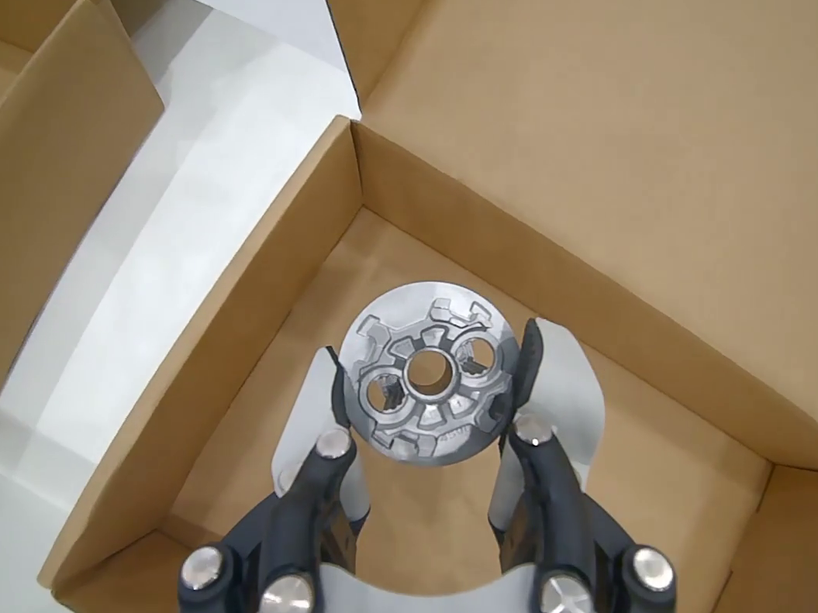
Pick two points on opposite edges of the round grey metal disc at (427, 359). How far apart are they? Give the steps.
Actual span ≈ 5.7 cm
Edges: (412, 463), (439, 282)
Span in the image = √((439 - 412)² + (463 - 282)²) = 183 px
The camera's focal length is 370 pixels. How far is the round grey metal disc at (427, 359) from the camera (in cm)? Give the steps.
Distance from the camera = focal length × actual span / span in the image = 370 × 5.7 / 183 = 11.5 cm
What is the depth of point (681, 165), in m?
0.145
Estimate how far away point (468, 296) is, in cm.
11.9
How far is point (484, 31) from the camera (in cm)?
14.2
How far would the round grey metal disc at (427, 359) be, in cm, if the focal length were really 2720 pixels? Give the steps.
Distance from the camera = focal length × actual span / span in the image = 2720 × 5.7 / 183 = 84.7 cm
